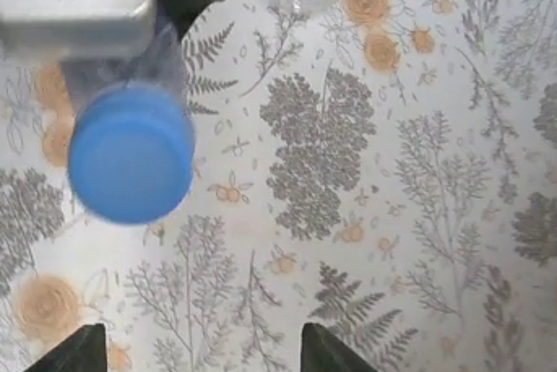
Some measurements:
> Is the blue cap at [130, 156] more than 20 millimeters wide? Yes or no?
Yes.
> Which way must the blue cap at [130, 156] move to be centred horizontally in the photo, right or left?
Right.
